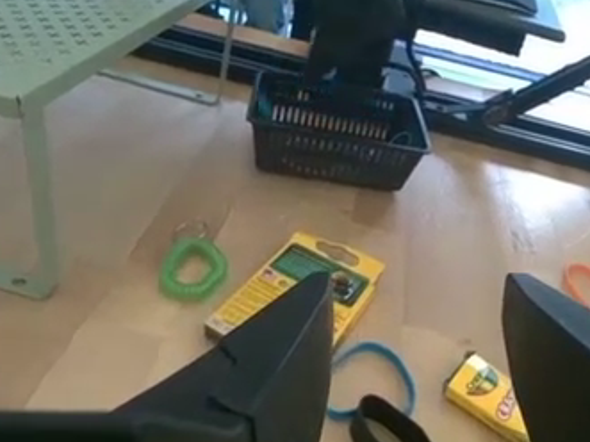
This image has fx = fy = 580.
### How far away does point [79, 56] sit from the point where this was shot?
311 mm

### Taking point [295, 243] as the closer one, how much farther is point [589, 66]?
142 mm

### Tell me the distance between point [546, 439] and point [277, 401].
44 mm

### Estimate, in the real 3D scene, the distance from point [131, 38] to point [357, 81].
279 mm

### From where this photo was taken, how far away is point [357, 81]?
578 mm

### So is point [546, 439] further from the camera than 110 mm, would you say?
nope

